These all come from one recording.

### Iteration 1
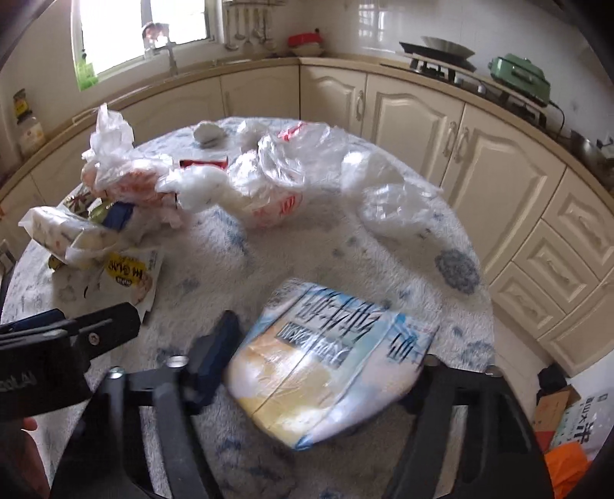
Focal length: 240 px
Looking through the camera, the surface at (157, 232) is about 17.0 centimetres away.
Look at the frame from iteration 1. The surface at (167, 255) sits 15.4 centimetres from the camera.
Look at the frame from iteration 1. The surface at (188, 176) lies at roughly 12.1 centimetres from the camera.

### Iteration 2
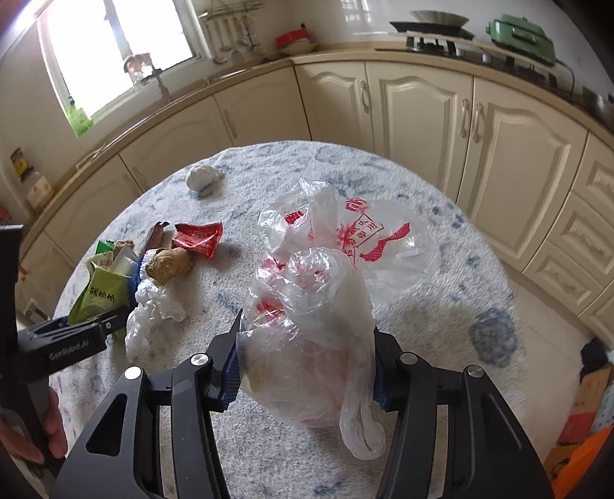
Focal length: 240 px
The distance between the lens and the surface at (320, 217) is 10.4 centimetres.
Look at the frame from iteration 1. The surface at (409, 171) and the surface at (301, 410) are 24.6 centimetres apart.
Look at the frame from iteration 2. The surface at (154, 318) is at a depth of 14.7 centimetres.
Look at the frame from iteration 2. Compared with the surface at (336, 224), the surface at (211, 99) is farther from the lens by 61.9 centimetres.
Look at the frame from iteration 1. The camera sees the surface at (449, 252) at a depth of 15.1 centimetres.
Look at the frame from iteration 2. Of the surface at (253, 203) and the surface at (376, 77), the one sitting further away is the surface at (376, 77).
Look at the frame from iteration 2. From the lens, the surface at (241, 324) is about 9.5 centimetres away.
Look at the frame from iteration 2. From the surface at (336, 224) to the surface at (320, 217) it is 0.8 centimetres.
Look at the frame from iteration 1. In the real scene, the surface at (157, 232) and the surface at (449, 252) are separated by 23.0 centimetres, point to point.
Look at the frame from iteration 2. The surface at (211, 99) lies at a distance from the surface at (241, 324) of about 93.8 centimetres.
